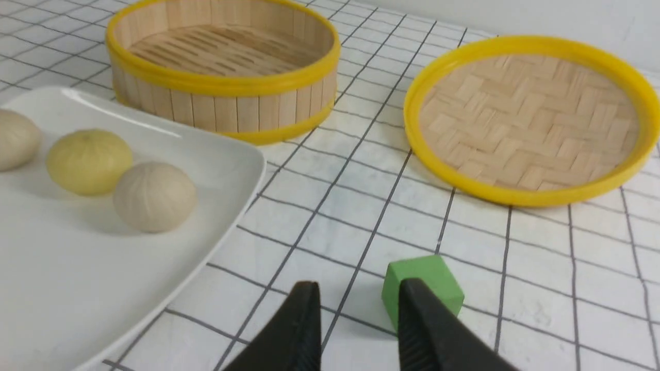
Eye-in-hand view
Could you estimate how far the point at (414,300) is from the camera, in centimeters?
10.0
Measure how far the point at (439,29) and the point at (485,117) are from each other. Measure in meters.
0.303
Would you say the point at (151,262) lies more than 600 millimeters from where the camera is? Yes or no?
No.
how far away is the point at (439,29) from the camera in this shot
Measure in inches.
28.1
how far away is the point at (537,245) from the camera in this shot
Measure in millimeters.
359
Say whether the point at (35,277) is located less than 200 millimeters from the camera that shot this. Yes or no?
No.
